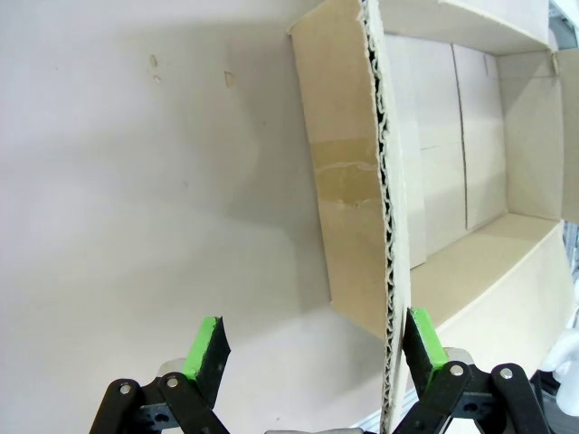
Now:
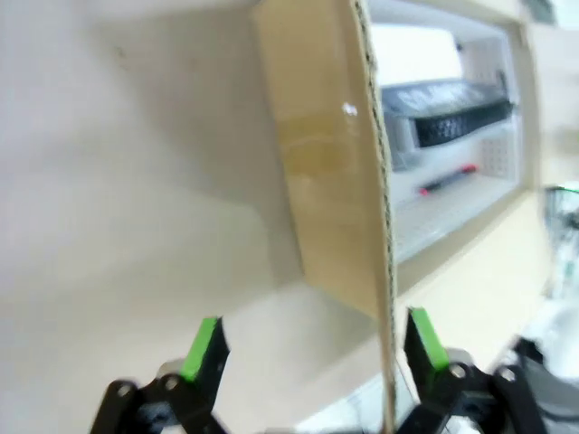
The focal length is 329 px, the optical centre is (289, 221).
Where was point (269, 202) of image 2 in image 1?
[300, 227]
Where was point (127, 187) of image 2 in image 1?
[155, 204]
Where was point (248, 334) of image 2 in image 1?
[269, 358]
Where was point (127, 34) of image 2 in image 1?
[162, 43]
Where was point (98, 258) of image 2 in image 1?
[120, 274]
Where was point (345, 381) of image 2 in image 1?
[360, 407]
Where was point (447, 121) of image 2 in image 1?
moved
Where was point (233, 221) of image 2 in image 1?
[263, 244]
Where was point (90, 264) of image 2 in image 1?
[111, 280]
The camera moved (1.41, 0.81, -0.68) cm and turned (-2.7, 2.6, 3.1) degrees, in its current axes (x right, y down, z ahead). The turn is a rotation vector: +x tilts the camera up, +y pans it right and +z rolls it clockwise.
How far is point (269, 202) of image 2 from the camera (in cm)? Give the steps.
Same point in image 1: (300, 227)
Lens distortion: small
Corrected for the turn = (300, 227) rotated by (2.7, -2.6, -3.1) degrees = (285, 211)
Shift in x = 285 - 269 = 16 px
Pixels from centre = 285 - 289 = -4 px
Depth = (focal length * move right - pixels from centre * move ahead) / shift = (329 * 1.41 - (-4) * (-0.68)) / 16 = (463.89 - 2.72) / 16 = 461.17 / 16 = 28.8 cm
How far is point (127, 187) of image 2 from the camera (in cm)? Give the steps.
Same point in image 1: (155, 204)
Lens distortion: too large to triangulate
Depth: about 22.0 cm
